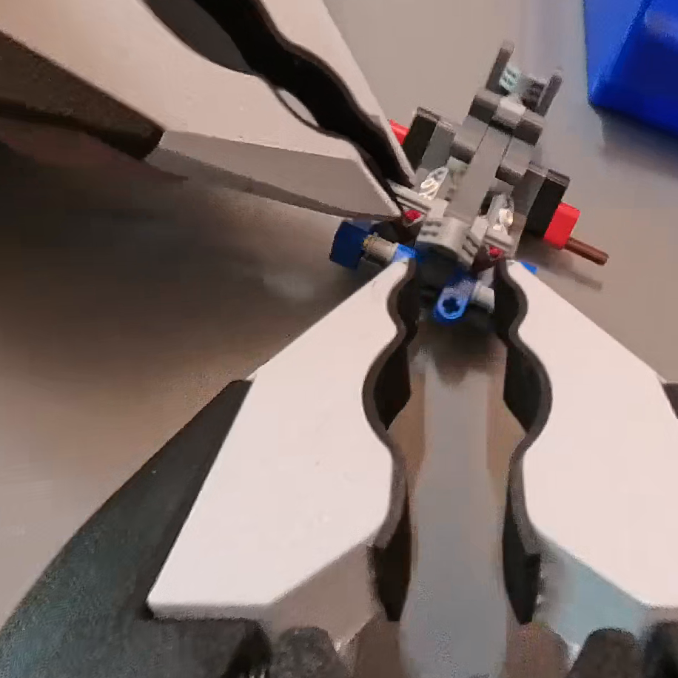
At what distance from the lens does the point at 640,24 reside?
0.192m

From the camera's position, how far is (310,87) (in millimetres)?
147

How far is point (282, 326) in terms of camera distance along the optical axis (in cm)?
18.1

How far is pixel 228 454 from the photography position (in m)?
0.086

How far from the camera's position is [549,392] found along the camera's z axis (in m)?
0.087

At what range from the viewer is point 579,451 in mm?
77

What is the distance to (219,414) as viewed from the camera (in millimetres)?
93
